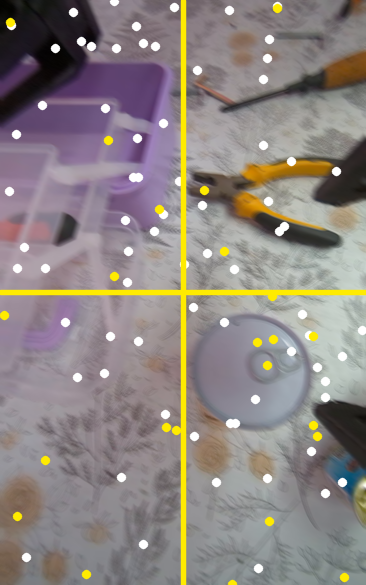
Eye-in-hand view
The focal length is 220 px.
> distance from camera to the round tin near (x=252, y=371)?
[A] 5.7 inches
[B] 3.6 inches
[A] 5.7 inches
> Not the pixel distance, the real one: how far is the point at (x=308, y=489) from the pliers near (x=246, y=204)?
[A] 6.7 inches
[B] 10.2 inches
[B] 10.2 inches
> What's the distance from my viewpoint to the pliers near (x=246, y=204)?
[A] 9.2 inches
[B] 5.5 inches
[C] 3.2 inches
[A] 9.2 inches
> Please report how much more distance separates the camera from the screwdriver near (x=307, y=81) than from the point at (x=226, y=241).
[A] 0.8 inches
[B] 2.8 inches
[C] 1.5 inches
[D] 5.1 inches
[C] 1.5 inches
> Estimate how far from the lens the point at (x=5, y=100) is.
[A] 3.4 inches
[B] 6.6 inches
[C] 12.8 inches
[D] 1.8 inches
[B] 6.6 inches
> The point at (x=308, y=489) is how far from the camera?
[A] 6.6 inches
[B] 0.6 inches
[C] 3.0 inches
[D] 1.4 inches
[A] 6.6 inches
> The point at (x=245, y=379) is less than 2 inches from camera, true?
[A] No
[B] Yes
[A] No
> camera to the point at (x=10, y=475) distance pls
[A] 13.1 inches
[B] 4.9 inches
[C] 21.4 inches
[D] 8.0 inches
[D] 8.0 inches
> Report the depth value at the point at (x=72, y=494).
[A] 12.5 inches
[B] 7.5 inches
[B] 7.5 inches
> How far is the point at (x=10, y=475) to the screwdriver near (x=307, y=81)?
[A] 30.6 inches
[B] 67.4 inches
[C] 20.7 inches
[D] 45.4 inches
[C] 20.7 inches
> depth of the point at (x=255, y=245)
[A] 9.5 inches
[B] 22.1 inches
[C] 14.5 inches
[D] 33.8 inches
[A] 9.5 inches
